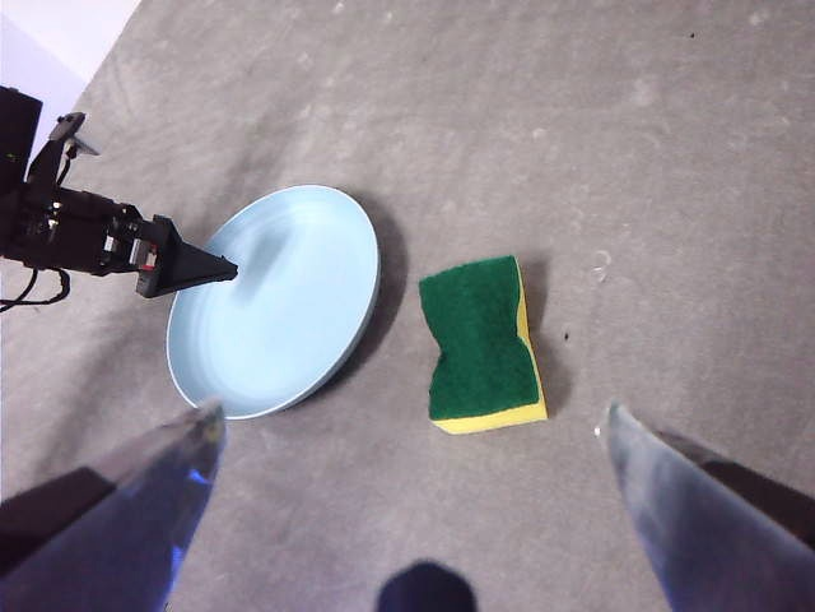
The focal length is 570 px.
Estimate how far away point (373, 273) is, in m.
0.420
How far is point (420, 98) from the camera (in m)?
0.511
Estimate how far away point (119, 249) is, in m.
0.404
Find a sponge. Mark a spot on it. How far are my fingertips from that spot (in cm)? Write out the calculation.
Where the fingertips would meet: at (417, 415), depth ≈ 13.4 cm
Sponge: at (481, 341), depth ≈ 34.6 cm
Ahead = object depth - fingertip depth = 34.6 - 13.4 = 21.2 cm
Right of the fingertips ≈ 3.9 cm
Down from the fingertips ≈ -0.4 cm
Straight-line distance = sqrt(ahead^2 + right^2 + down^2) = sqrt(21.2^2 + 3.9^2 + (-0.4)^2) = 21.6 cm
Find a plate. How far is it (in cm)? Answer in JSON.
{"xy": [275, 306], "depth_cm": 47.3}
